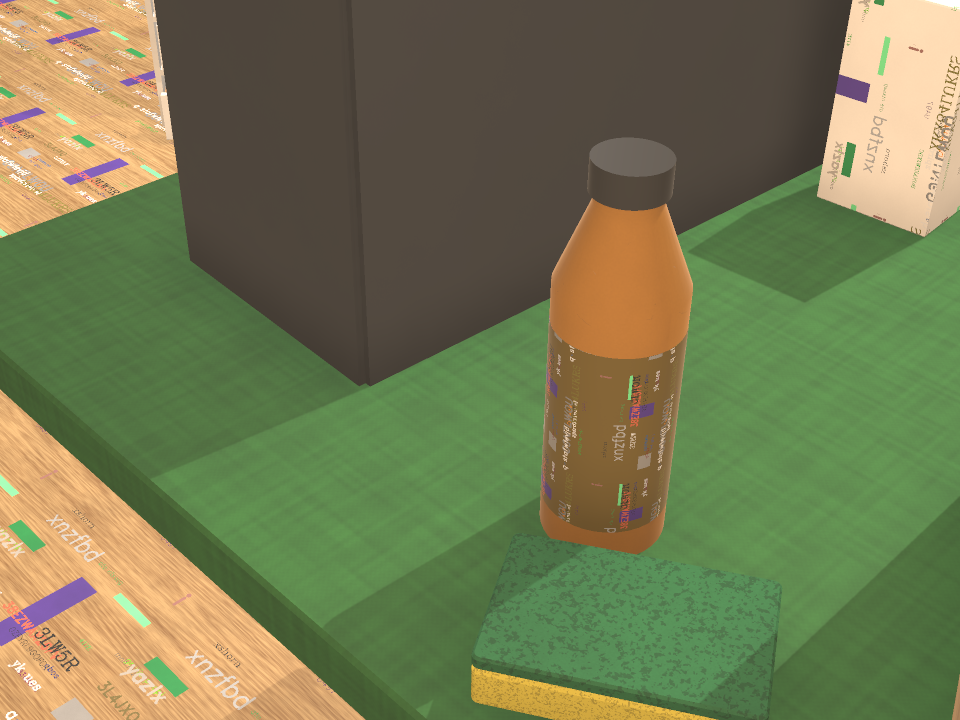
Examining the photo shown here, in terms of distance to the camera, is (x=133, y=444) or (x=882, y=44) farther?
(x=882, y=44)

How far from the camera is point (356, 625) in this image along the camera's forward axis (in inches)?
19.46

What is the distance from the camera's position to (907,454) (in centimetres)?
58.1

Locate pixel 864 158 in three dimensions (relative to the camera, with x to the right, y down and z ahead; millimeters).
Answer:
(220, -115, 743)

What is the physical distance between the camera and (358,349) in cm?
60.6

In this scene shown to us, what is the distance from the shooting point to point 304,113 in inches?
22.06

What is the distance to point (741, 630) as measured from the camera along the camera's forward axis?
1.512 ft

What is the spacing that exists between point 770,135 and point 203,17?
0.339 metres

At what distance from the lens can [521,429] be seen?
593mm

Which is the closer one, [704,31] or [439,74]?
[439,74]

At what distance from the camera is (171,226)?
741 mm

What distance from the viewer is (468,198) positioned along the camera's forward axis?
0.606 metres

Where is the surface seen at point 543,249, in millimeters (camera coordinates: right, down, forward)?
(32, -56, 661)

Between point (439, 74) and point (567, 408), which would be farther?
point (439, 74)

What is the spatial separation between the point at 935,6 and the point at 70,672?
1.151 m

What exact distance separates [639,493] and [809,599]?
0.258ft

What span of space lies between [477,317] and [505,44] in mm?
140

